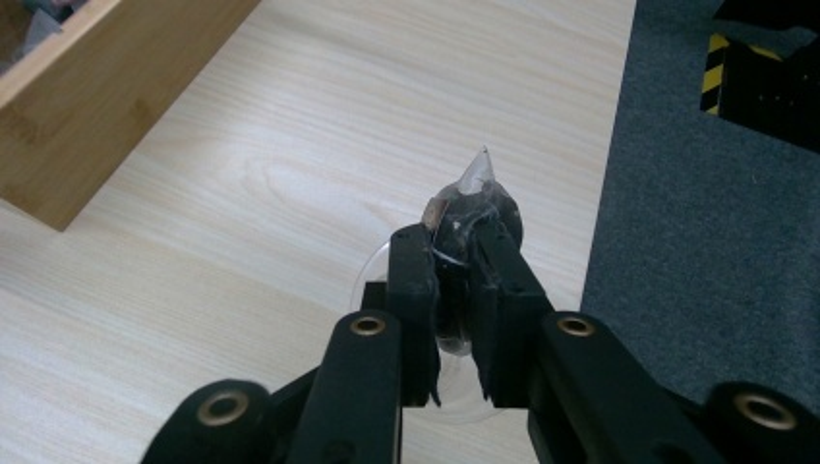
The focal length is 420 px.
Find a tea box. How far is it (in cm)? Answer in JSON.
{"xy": [87, 95], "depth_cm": 22.3}
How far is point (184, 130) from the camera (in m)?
0.277
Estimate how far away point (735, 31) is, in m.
1.404
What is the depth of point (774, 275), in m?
1.066
